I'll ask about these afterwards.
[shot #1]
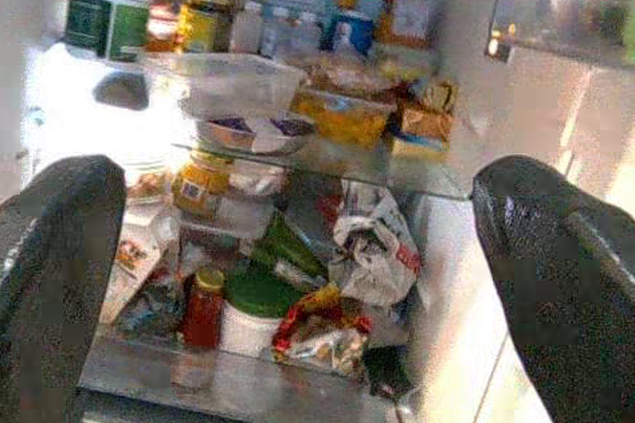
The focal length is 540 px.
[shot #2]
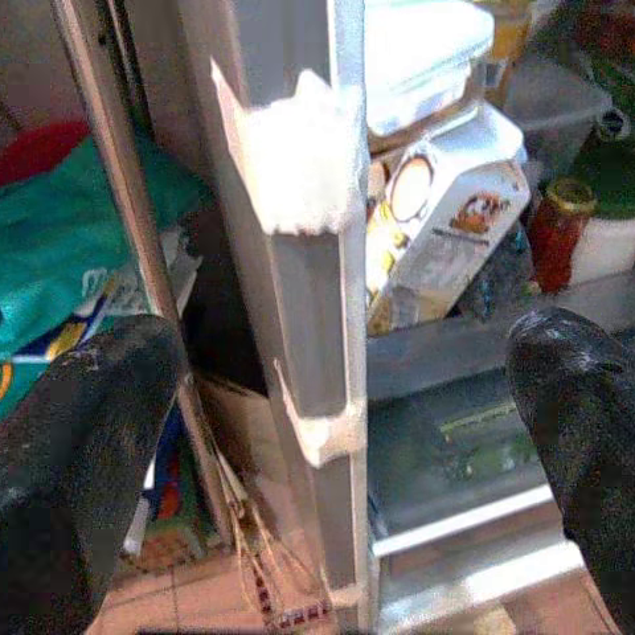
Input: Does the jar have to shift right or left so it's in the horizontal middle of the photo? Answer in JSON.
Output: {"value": "left"}
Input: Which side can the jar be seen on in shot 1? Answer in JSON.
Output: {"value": "left"}
